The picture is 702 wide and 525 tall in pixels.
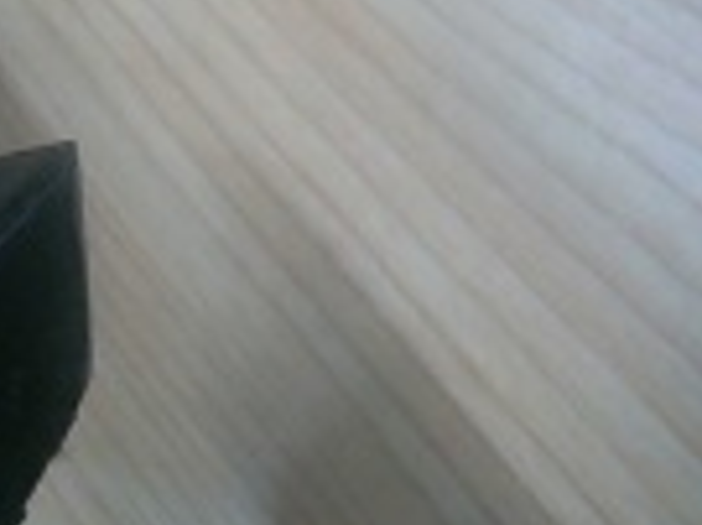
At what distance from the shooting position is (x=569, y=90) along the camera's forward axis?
133mm

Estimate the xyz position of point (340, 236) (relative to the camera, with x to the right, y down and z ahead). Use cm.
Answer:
(-0.1, -0.3, 13.3)

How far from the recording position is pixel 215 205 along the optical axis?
5.50 inches

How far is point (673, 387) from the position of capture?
11.6cm

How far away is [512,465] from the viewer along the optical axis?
0.384ft

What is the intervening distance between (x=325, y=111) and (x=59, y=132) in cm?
3.7

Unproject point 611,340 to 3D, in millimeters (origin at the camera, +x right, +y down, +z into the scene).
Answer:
(28, 8, 119)

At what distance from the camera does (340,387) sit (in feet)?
0.41

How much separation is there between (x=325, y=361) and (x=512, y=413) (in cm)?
2.2

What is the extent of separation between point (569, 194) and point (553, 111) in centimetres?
1.1

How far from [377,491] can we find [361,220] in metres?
0.03

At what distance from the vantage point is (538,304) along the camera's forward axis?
0.12 metres

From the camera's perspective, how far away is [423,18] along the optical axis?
0.14 meters

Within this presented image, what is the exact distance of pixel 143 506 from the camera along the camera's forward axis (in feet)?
0.41

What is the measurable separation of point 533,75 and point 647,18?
16mm

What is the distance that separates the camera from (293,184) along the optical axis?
13.8 cm

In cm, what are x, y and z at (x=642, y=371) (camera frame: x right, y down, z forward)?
(3.0, 1.1, 11.7)
